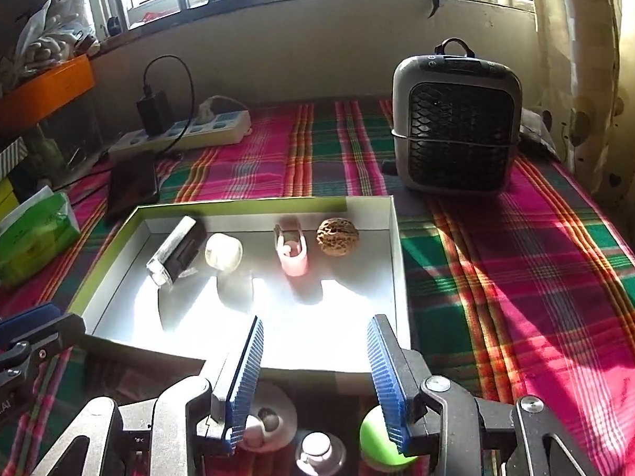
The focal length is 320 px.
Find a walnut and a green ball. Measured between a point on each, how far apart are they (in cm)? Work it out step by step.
Walnut: at (337, 236), depth ~ 24.0 cm
Green ball: at (380, 445), depth ~ 12.5 cm
Gap in the image plane ~ 9.8 cm
Depth gap = 24.0 - 12.5 = 11.5 cm
Distance = sqrt(gap in the image plane**2 + depth gap**2) = sqrt(9.8**2 + 11.5**2) = 15.1 cm
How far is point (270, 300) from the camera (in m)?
0.231
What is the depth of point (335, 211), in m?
0.264
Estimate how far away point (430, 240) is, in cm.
26.0
